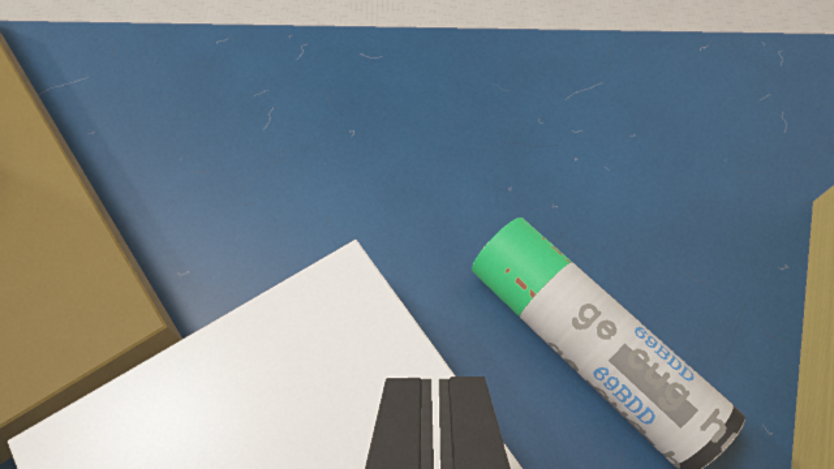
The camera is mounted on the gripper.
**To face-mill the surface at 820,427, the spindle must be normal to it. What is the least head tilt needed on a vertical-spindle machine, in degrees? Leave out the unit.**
90

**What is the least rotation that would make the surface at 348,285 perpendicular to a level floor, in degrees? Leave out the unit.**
90

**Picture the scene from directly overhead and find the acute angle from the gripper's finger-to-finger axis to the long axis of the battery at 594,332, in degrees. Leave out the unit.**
48

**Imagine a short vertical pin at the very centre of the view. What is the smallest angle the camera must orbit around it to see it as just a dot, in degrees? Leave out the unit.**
28

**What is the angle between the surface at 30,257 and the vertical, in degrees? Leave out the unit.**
90

